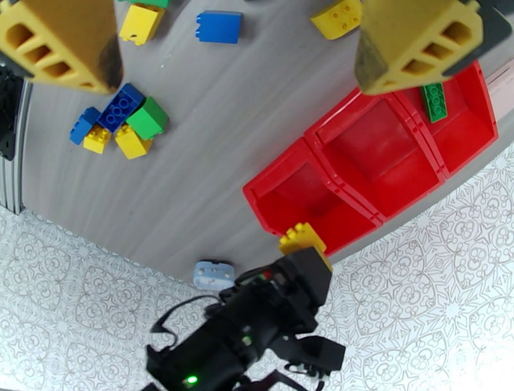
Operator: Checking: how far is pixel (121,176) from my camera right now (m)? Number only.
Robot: 0.404
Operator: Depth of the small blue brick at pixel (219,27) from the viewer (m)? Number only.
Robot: 0.217
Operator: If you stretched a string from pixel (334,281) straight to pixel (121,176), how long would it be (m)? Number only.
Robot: 0.528
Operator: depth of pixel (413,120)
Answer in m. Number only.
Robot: 0.234
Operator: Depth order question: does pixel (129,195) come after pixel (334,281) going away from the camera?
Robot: no
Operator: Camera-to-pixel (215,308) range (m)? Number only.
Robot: 0.212
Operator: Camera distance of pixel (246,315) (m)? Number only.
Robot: 0.202
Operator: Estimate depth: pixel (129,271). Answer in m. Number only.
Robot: 0.664
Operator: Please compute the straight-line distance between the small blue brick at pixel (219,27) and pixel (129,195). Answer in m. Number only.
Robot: 0.325
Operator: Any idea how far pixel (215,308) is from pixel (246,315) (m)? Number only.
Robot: 0.028
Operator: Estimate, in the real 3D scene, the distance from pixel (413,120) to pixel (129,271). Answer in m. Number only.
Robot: 0.710
